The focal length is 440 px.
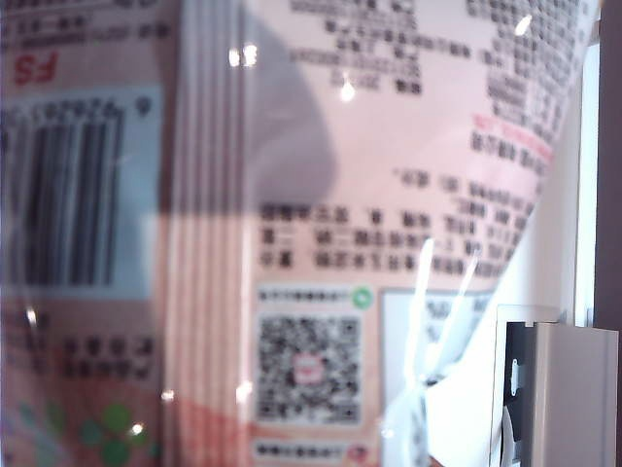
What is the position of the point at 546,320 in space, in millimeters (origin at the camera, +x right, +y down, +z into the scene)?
(222, 85, 429)

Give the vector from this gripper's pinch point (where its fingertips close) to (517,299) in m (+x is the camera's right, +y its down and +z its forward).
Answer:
(0.187, 0.022, 0.298)

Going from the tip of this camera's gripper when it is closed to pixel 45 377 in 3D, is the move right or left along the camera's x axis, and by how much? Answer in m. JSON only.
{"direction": "left", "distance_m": 0.022}

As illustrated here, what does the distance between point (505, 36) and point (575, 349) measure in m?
0.43

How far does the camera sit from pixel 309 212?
0.05 metres

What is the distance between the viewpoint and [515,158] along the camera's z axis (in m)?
0.06

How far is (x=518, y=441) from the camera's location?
1.269ft

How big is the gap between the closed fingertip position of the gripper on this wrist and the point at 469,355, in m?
0.28

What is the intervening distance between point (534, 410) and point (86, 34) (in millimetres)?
463

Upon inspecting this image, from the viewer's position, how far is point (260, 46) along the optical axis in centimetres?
5.3

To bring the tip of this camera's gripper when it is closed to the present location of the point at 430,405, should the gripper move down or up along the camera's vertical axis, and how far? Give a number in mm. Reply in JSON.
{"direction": "down", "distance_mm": 84}

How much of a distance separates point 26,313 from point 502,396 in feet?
1.29

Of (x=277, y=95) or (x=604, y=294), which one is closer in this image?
(x=277, y=95)

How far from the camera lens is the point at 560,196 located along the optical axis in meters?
0.45

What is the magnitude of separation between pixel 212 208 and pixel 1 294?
28mm

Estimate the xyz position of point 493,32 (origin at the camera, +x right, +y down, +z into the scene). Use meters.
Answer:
(0.025, -0.028, 0.062)

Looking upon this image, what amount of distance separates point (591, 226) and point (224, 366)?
51.7 cm

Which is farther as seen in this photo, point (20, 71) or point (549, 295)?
point (549, 295)

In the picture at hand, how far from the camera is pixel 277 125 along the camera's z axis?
0.168 feet

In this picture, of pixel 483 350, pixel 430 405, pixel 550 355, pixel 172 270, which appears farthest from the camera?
pixel 550 355

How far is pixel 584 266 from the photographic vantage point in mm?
474

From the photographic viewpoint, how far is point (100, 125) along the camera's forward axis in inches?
2.04

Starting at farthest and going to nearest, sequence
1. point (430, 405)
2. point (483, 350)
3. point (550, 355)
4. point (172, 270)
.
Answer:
point (550, 355) > point (483, 350) > point (430, 405) > point (172, 270)

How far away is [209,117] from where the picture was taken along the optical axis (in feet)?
0.17

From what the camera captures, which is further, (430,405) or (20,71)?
(430,405)

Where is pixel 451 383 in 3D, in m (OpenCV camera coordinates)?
(0.100, 0.112, 0.328)

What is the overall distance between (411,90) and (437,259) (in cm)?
2.1
